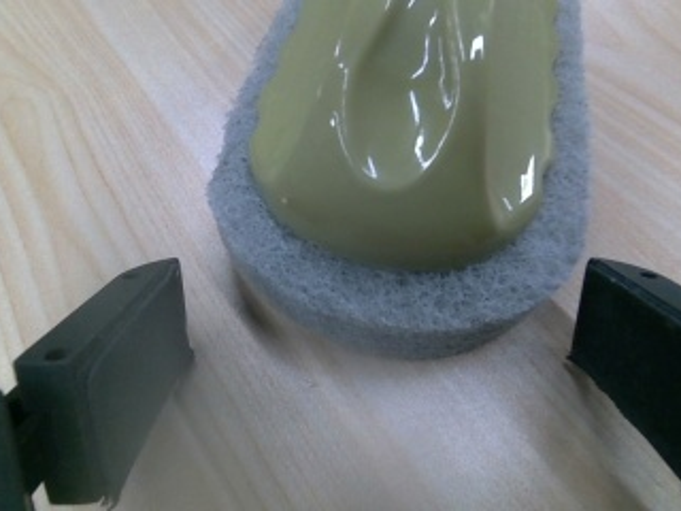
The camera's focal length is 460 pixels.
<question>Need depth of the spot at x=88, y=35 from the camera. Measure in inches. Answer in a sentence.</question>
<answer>Along the camera's viewing axis, the spot at x=88, y=35 is 5.9 inches out.</answer>
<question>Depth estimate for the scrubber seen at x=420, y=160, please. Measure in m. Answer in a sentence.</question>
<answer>The distance from the camera to the scrubber seen at x=420, y=160 is 0.074 meters.</answer>
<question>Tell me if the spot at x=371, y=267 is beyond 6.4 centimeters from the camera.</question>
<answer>Yes.</answer>
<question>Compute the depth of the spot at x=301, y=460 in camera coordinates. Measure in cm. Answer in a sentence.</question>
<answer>Seen from the camera, the spot at x=301, y=460 lies at a depth of 9.1 centimeters.</answer>
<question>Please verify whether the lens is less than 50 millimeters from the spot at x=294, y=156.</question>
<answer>No.</answer>
